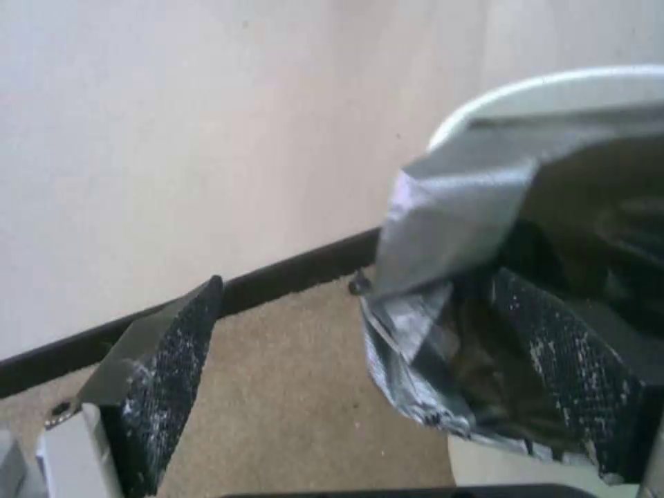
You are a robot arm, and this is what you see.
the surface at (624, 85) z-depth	23.9 centimetres.
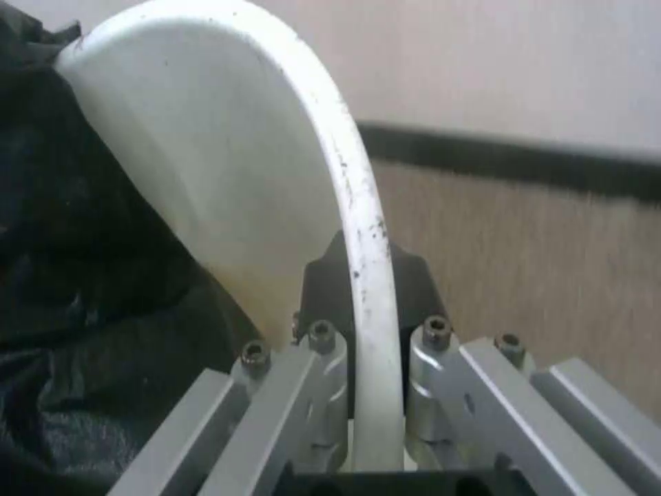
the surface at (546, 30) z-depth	32.6 centimetres.
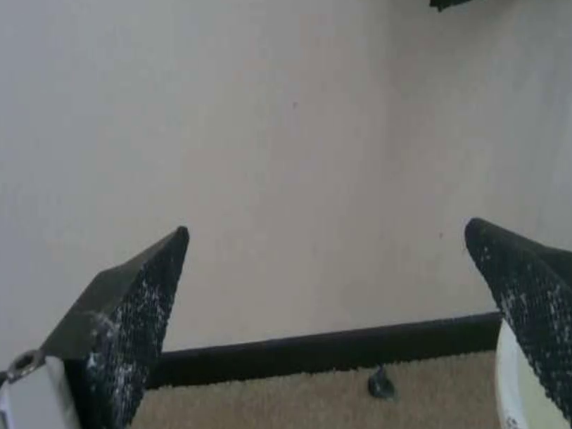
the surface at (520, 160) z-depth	43.4 centimetres.
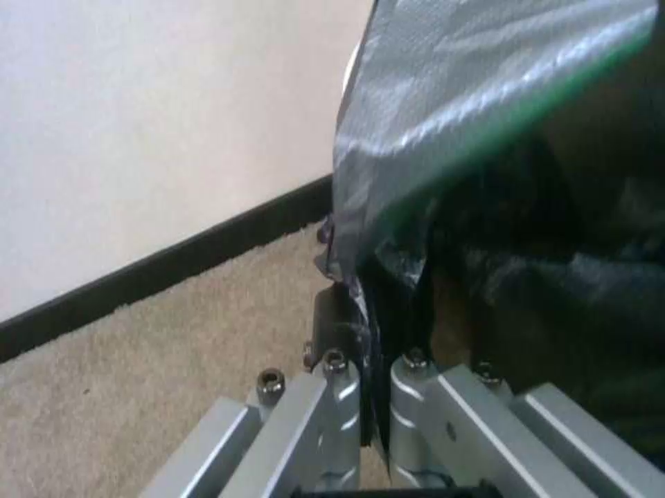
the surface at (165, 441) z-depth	38.5 centimetres.
